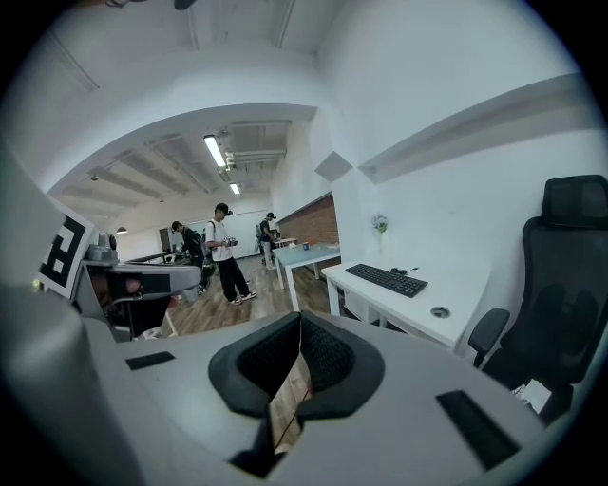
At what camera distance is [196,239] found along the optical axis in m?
3.089

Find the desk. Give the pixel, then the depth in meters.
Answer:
[428,305], 0.372 meters

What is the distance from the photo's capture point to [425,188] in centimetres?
69.7

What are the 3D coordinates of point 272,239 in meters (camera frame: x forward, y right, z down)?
(3.794, -0.851, 0.017)

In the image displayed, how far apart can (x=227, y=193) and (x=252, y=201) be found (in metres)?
1.073

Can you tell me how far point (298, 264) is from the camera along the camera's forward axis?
1392 millimetres

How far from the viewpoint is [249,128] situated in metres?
2.301

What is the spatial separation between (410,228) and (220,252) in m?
2.315

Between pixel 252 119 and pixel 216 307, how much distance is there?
2.605 metres

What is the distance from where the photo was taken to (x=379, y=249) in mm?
1115

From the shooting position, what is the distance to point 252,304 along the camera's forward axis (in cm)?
204.2

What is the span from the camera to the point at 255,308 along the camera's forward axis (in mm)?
1927

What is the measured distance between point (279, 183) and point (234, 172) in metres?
1.332

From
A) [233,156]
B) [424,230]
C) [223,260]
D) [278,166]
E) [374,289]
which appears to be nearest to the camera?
[374,289]

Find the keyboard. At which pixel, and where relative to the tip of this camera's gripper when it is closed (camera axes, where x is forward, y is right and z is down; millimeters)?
(386, 280), offset (491, 386, 139)

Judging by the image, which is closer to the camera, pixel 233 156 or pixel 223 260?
pixel 223 260

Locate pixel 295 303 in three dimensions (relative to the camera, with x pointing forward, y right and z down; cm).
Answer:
(144.1, -8.5, 68.0)

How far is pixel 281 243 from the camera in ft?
13.119

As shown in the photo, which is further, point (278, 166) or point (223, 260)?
point (278, 166)
